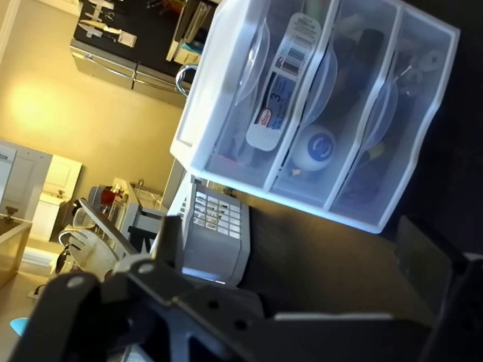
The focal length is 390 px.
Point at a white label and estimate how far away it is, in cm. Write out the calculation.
Position in the image: (295, 50)
Opposite edges: (267, 76), (298, 87)
Apparent span = √((298 - 267)² + (87 - 76)²) = 33 px
Real span ≈ 2.5 cm
Distance = focal length × real span / apparent span = 390 × 2.5 / 33 = 29.5 cm
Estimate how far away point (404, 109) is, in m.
0.309
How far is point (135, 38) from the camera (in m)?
3.381
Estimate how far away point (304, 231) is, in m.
0.468
